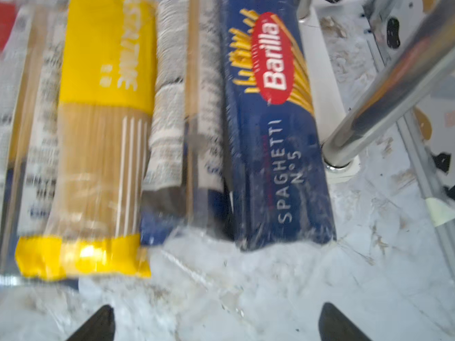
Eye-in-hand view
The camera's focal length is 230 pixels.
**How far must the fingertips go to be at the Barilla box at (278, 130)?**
119 mm

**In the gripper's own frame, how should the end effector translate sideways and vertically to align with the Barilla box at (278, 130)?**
right 45 mm / up 46 mm

